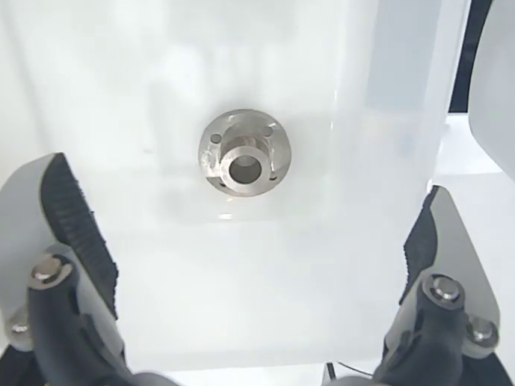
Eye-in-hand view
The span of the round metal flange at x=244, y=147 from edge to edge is 54 millimeters.
